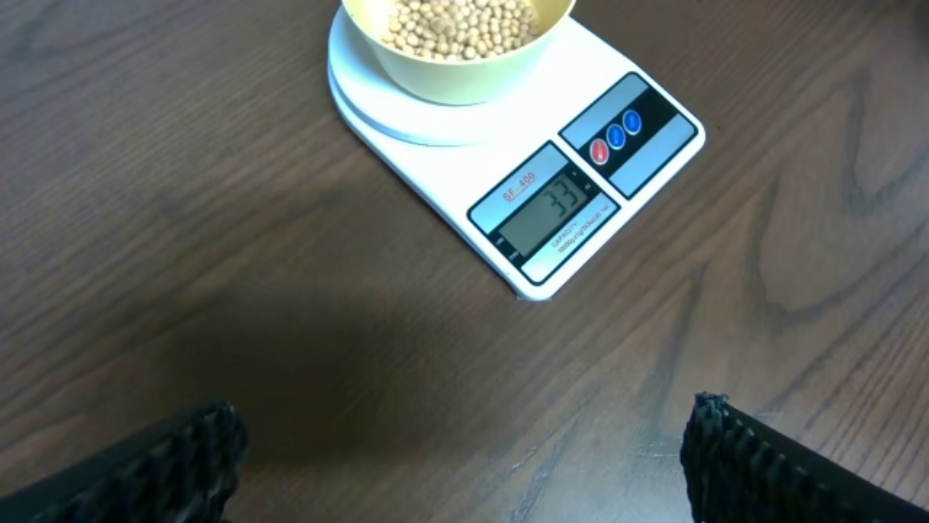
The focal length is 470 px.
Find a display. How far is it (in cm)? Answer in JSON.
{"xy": [559, 198], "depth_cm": 25.5}
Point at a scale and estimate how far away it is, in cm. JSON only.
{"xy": [537, 166], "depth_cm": 25.9}
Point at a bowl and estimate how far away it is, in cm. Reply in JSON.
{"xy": [466, 82], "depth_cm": 22.4}
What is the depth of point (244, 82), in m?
0.309
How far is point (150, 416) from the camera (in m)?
0.231
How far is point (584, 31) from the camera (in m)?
0.291
